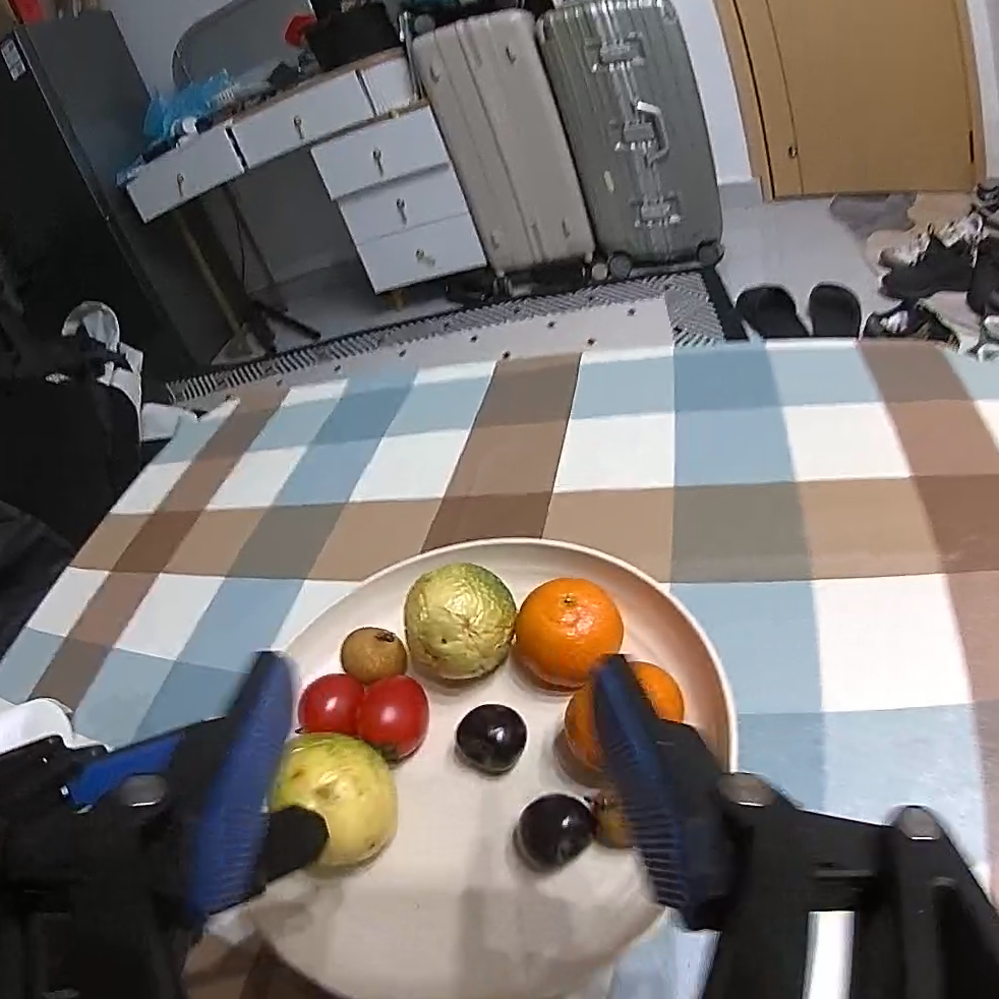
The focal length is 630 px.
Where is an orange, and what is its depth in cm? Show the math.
Pixel: (568, 627)
Endpoints: (526, 667), (605, 593)
Span in pixels = sqrt((605 - 526)^2 + (667 - 593)^2) = 108 px
Physical span ≈ 4.4 cm
Distance = focal length * physical span / span in pixels = 630 * 4.4 / 108 = 25.7 cm
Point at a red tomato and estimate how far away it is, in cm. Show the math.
Pixel: (393, 718)
Endpoints: (361, 703), (426, 729)
Span in pixels = sqrt((426 - 361)^2 + (729 - 703)^2) = 70 px
Physical span ≈ 2.9 cm
Distance = focal length * physical span / span in pixels = 630 * 2.9 / 70 = 26.1 cm
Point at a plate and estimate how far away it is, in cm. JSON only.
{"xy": [444, 930], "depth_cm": 19.6}
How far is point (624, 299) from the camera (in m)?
1.498
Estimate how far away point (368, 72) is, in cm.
142.9
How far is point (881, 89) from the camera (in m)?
1.549
